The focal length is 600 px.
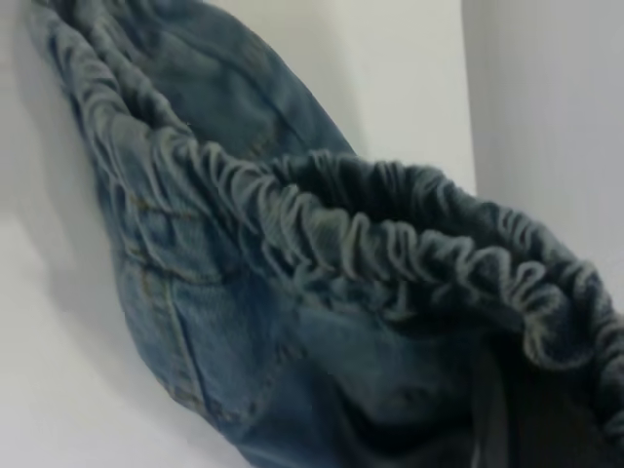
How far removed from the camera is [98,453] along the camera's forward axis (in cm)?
21.3

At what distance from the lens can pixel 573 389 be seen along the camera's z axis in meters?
0.105

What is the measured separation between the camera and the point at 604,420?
0.316 feet

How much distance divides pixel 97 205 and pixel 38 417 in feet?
0.236

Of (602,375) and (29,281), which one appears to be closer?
(602,375)

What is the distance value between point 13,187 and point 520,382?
14.6 cm

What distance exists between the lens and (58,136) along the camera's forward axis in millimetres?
178

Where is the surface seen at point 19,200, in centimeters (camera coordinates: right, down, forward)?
(-8.7, -1.2, 17.6)

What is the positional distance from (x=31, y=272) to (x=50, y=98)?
0.171ft

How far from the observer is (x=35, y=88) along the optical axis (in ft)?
0.561

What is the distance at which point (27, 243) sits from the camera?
0.590ft

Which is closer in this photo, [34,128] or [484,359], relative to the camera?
[484,359]

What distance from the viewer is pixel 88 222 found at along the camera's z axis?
19.0 centimetres

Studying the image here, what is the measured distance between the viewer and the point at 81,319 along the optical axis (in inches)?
7.74

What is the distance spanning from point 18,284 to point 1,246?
0.013 meters

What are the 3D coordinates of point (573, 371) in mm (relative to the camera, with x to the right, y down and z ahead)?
(46, 23, 108)

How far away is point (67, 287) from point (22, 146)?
46 mm

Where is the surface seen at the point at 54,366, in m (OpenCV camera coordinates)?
(-0.085, 0.041, 0.195)

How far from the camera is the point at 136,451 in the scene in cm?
22.3

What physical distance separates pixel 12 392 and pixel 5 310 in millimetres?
28

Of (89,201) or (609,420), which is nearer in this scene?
(609,420)
